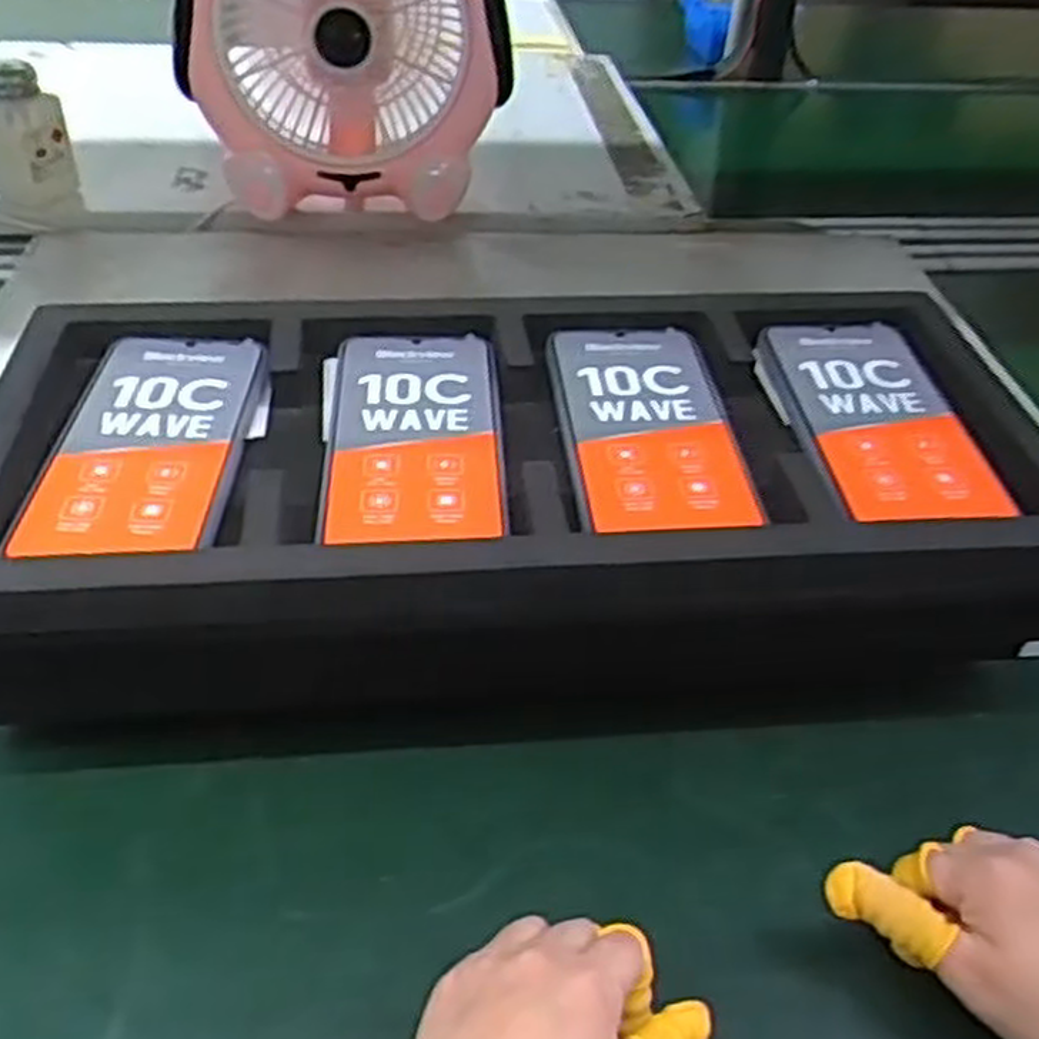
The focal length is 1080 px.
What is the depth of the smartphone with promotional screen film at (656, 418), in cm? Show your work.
Endpoints: (550, 337), (766, 522)
Physical size: about 13.5 cm
Apparent size = sqrt((766 - 550)^2 + (522 - 337)^2) = 284 px
Distance = focal length * physical size / apparent size = 1080 * 13.5 / 284 = 51.3 cm
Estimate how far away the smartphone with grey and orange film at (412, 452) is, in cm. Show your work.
Endpoints: (409, 336), (409, 543)
Physical size: about 9.7 cm
Apparent size = 543 - 336 = 207 px
Distance = focal length * physical size / apparent size = 1080 * 9.7 / 207 = 50.6 cm
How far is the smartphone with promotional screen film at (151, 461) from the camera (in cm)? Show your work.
Endpoints: (4, 556), (264, 348)
Physical size: about 15.0 cm
Apparent size = sqrt((264 - 4)^2 + (556 - 348)^2) = 333 px
Distance = focal length * physical size / apparent size = 1080 * 15.0 / 333 = 48.6 cm
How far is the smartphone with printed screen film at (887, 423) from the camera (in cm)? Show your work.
Endpoints: (760, 335), (1021, 512)
Physical size: about 15.2 cm
Apparent size = sqrt((1021 - 760)^2 + (512 - 335)^2) = 315 px
Distance = focal length * physical size / apparent size = 1080 * 15.2 / 315 = 52.1 cm
